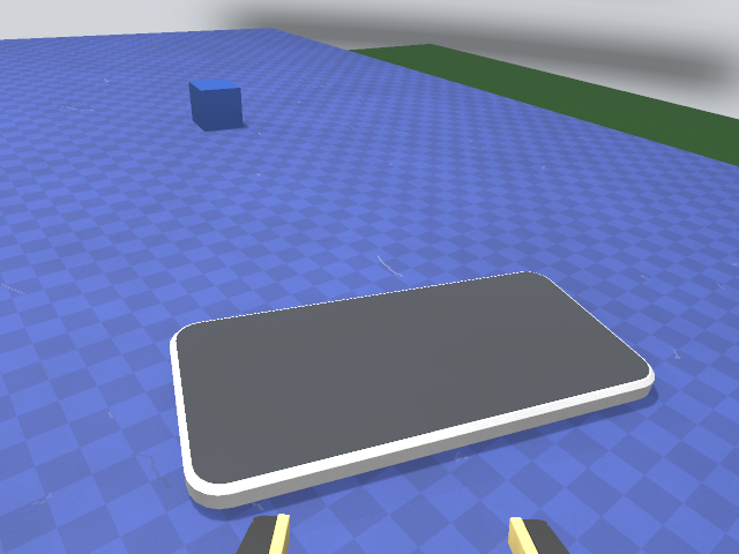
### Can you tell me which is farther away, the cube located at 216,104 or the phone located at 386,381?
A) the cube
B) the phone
A)

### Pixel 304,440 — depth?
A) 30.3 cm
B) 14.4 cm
B)

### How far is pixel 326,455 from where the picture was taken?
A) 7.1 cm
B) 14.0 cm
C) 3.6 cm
B)

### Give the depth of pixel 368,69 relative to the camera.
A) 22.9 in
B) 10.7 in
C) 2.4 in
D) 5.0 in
A)

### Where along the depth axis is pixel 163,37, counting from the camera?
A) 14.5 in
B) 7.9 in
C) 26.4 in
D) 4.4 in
C)

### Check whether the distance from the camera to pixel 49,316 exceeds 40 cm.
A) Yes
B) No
B)

